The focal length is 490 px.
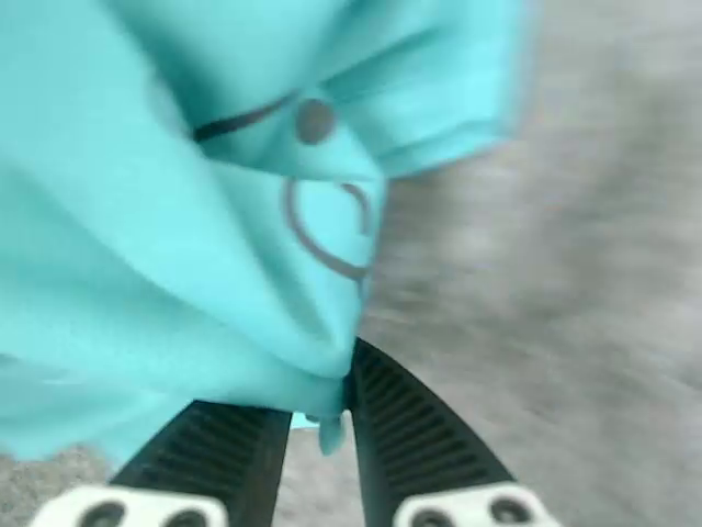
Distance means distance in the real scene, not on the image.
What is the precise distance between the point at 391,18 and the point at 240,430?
0.330 ft

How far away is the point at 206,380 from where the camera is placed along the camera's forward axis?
0.10 metres

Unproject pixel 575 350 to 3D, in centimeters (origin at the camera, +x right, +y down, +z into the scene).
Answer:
(7.3, 3.0, 16.9)

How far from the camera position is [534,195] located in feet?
0.49

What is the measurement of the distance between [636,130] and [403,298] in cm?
8.4

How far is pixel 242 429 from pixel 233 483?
0.01m

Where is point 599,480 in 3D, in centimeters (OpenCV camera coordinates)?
(9.1, 8.2, 18.9)

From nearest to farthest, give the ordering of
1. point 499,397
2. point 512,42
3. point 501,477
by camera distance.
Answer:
point 501,477 → point 512,42 → point 499,397

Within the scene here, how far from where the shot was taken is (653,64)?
0.14 m

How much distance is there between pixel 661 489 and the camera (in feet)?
0.63

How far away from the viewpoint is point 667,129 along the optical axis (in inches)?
5.69

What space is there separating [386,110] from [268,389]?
0.252 ft

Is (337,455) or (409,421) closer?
(409,421)

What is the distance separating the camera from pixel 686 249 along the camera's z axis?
0.521 ft

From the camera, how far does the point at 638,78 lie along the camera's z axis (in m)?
0.14

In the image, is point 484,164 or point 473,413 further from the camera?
point 473,413

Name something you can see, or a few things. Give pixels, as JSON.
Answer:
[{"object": "teal shirt", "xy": [197, 197]}]

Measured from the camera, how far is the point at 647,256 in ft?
0.52
